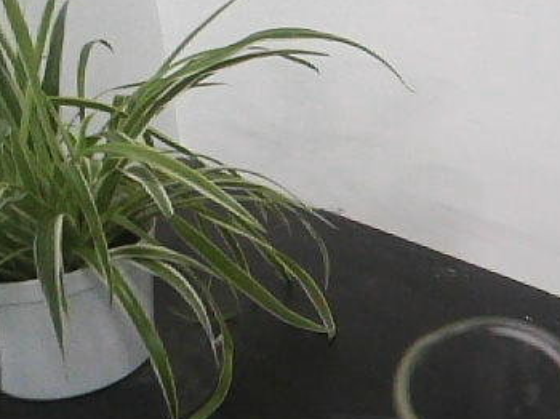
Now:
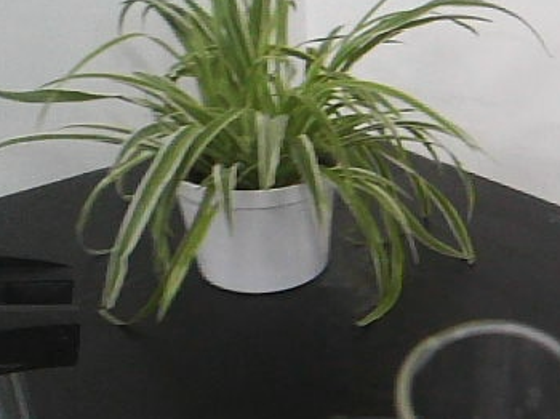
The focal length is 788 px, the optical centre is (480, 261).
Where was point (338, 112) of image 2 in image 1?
[135, 177]
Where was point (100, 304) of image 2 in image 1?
out of view
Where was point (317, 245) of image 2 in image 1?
[125, 336]
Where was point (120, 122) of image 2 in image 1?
out of view
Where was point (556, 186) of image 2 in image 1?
[442, 233]
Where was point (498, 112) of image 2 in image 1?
[372, 153]
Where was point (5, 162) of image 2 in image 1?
out of view
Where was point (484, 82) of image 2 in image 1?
[353, 119]
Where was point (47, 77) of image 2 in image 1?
out of view
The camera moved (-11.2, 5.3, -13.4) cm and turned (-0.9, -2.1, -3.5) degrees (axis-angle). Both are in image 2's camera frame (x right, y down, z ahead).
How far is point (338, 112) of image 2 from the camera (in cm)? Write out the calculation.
Same point in image 1: (135, 177)
Lens distortion: small
With the camera's turn undone = (135, 177) rotated by (0.9, 2.1, 3.5) degrees = (174, 146)
Parallax in x = 174 - 338 = -164 px
Pixels from centre = 174 - 480 = -306 px
Depth = (focal length × move right - pixels from centre × move ahead) / parallax = (788 × (-11.2) - (-306) × (-13.4)) / (-164) = (-8825.6 - 4100.4) / (-164) = -12926 / (-164) = 78.8 cm
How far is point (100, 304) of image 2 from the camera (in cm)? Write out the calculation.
Same point in image 1: out of view, so can't triangulate
Estimated depth ≈ 80.2 cm
